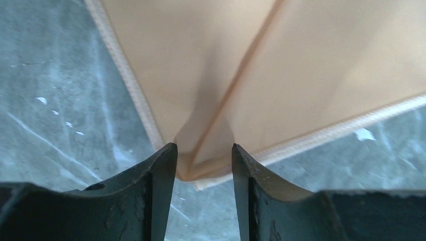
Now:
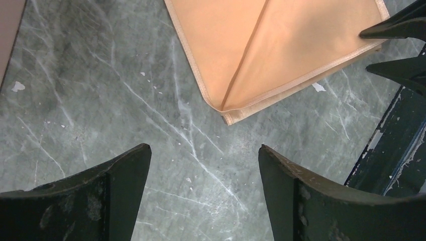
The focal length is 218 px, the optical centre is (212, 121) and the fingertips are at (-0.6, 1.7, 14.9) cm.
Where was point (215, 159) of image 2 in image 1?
[177, 226]
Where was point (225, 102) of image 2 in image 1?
[195, 156]
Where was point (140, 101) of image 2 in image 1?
[46, 145]
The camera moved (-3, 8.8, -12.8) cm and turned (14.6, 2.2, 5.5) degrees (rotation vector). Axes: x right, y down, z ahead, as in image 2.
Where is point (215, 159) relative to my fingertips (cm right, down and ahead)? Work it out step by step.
Match in image 1: (177, 226)
Lens distortion: small
Without the rotation = (177, 226) rotated by (-14.6, -2.2, -5.5) degrees = (176, 311)
Disparity in y = 311 - 159 = 152 px
Pixels from centre = 311 - 121 = 190 px
Depth = (focal length × move down - pixels from centre × move ahead) / disparity = (218 × 8.8 - 190 × (-12.8)) / 152 = (1918.4 - (-2432)) / 152 = 4350.4 / 152 = 28.6 cm
Right of the camera = (x - centre x) × depth / focal length = (215 - 212) × 28.6 / 218 = 0.4 cm
Down from the camera = (y - centre y) × depth / focal length = (159 - 121) × 28.6 / 218 = 5.0 cm
Offset = (right, down, depth) - fingertips = (0.4, 5.0, 28.6) - (-0.6, 1.7, 14.9) = (1.0, 3.3, 13.7) cm
Between the fingers? no
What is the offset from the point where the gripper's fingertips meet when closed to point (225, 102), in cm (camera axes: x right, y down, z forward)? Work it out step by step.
Match in image 1: (195, 156)
Lens distortion: small
Without the rotation = (195, 156) rotated by (-14.6, -2.2, -5.5) degrees = (191, 219)
Disparity in y = 219 - 102 = 117 px
Pixels from centre = 219 - 121 = 98 px
Depth = (focal length × move down - pixels from centre × move ahead) / disparity = (218 × 8.8 - 98 × (-12.8)) / 117 = (1918.4 - (-1254.4)) / 117 = 3172.8 / 117 = 27.1 cm
Right of the camera ≈ 1.7 cm
Down from the camera ≈ -2.5 cm
Offset = (right, down, depth) - fingertips = (1.7, -2.5, 27.1) - (-0.6, 1.7, 14.9) = (2.3, -4.2, 12.2) cm
Between the fingers? no
